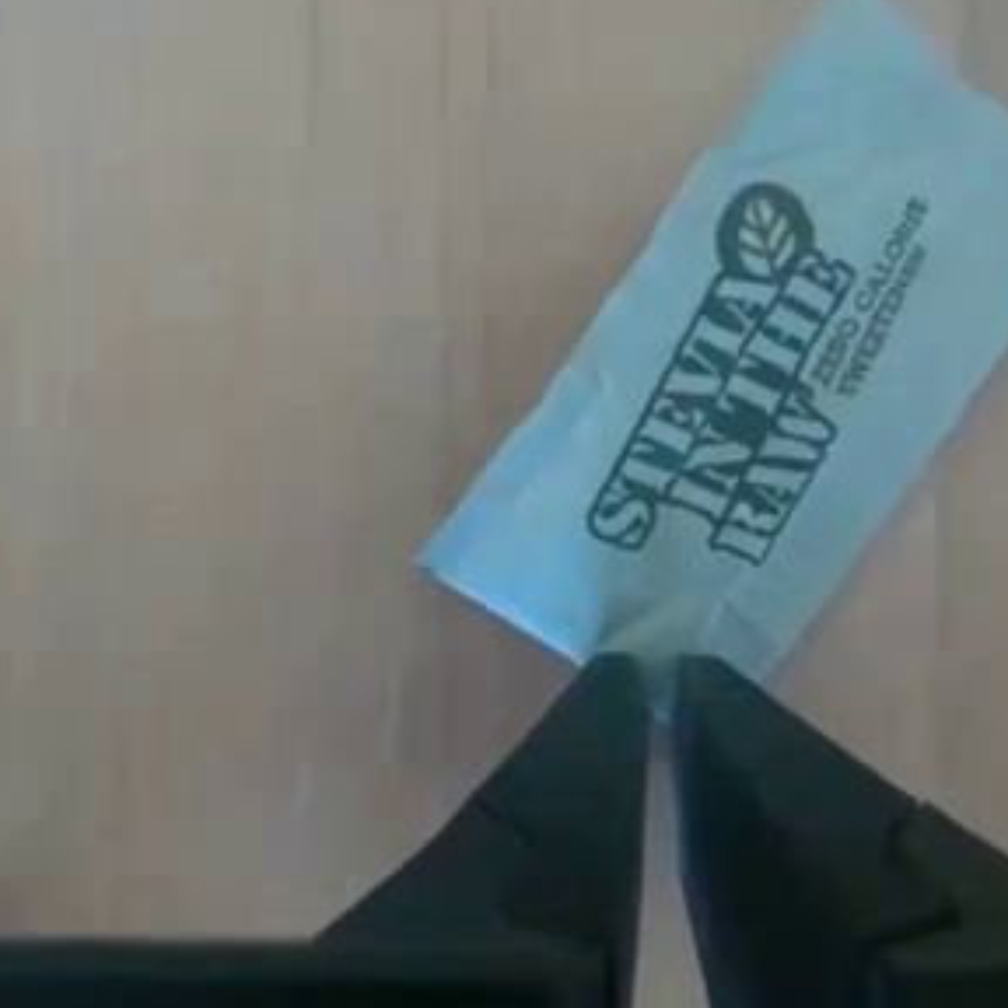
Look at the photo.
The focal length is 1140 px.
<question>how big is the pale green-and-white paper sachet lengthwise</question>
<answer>Approximately 5.9 cm</answer>
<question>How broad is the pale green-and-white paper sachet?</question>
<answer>Approximately 3.0 cm</answer>
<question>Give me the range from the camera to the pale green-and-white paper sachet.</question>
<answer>Approximately 9.7 cm</answer>
